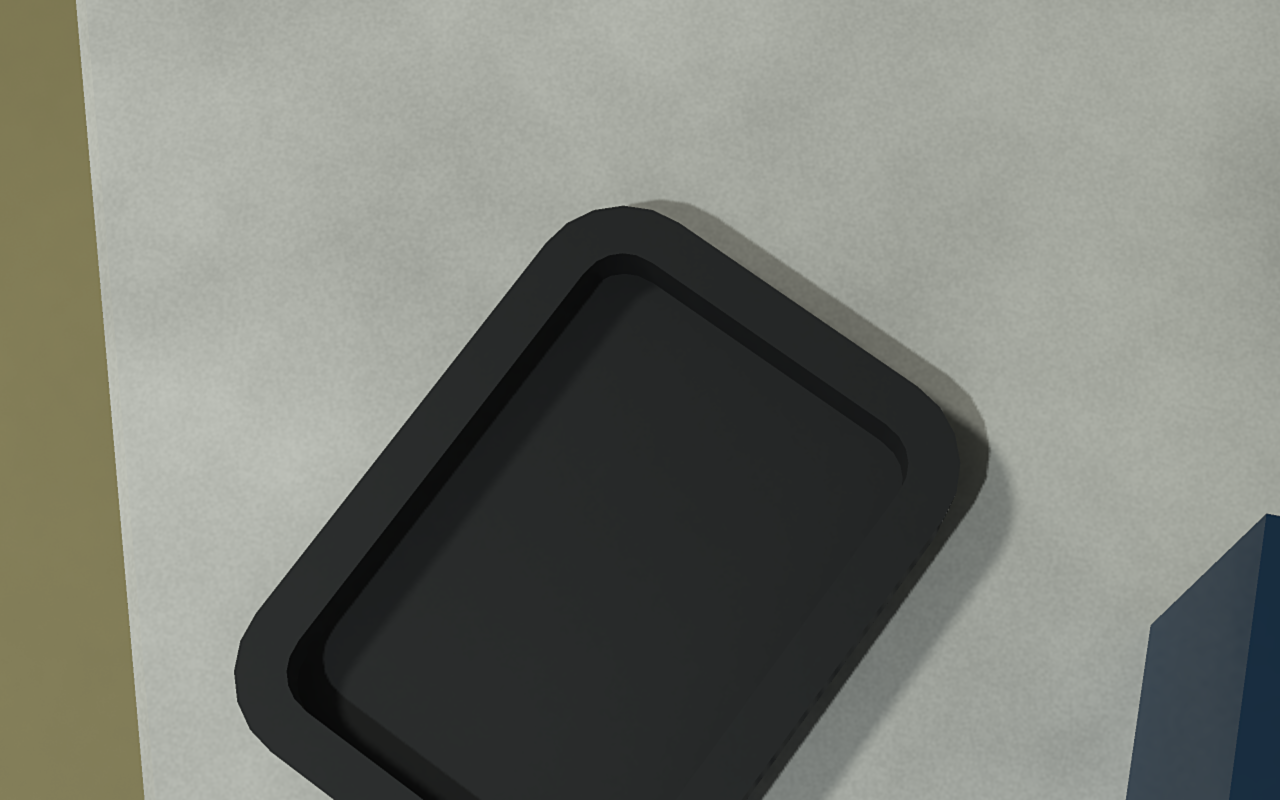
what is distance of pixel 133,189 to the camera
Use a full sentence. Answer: From the viewpoint of this photo, pixel 133,189 is 15.0 inches away.
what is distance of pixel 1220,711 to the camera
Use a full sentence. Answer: From the viewpoint of this photo, pixel 1220,711 is 11.5 inches away.
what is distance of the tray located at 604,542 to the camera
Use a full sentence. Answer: From the viewpoint of this photo, the tray located at 604,542 is 14.2 inches away.
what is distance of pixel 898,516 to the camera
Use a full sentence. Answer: From the viewpoint of this photo, pixel 898,516 is 13.8 inches away.
